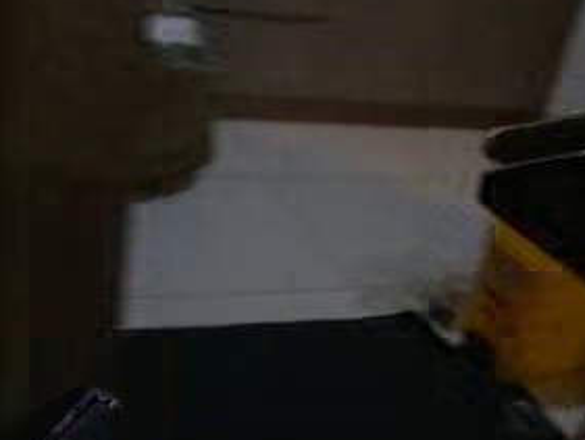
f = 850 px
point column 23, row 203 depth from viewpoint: 38 centimeters
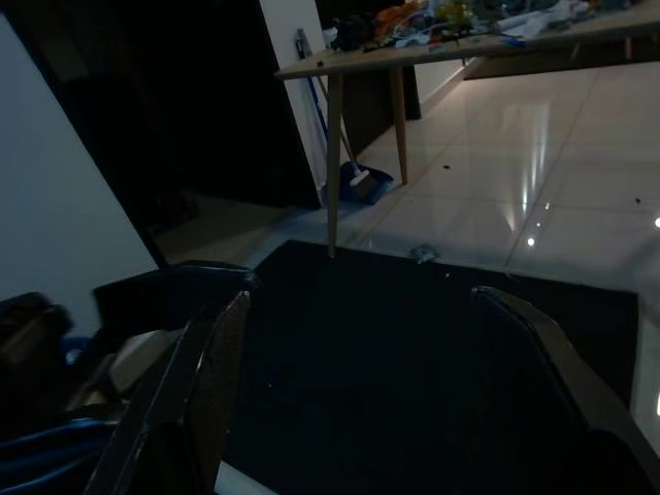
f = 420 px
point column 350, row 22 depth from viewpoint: 122 centimeters
